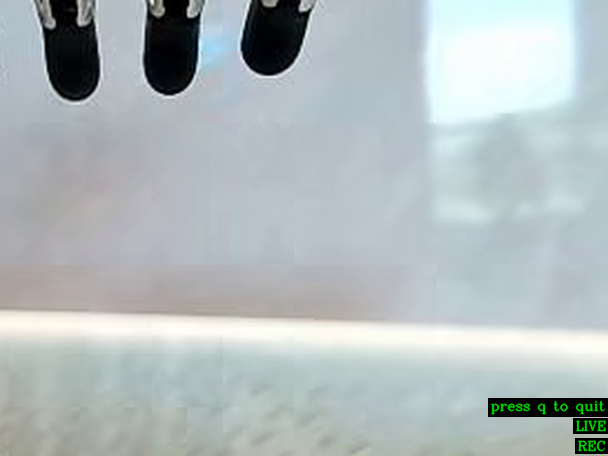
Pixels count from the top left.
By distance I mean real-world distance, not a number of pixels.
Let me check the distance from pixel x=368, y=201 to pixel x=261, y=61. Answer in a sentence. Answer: The actual distance between pixel x=368, y=201 and pixel x=261, y=61 is close to 11.7 inches.
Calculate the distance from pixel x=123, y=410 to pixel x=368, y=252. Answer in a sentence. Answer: Measured in 3D, the distance from pixel x=123, y=410 to pixel x=368, y=252 is 9.1 inches.
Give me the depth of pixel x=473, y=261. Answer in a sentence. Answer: The distance from the camera to pixel x=473, y=261 is 18.3 inches.
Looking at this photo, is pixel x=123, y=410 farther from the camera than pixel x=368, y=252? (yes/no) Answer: no
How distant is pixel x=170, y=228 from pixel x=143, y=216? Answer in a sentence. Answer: The direct distance between pixel x=143, y=216 and pixel x=170, y=228 works out to 0.8 inches.
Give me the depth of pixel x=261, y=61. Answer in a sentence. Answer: Measured from the camera, pixel x=261, y=61 is 6.9 inches away.
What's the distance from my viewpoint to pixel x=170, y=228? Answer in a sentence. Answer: The estimated depth of pixel x=170, y=228 from the camera is 18.6 inches.
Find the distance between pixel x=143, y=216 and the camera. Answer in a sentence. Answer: In this image, the depth of pixel x=143, y=216 is roughly 18.6 inches.
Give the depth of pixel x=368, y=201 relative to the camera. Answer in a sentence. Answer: The distance between the camera and pixel x=368, y=201 comes out to 18.3 inches.
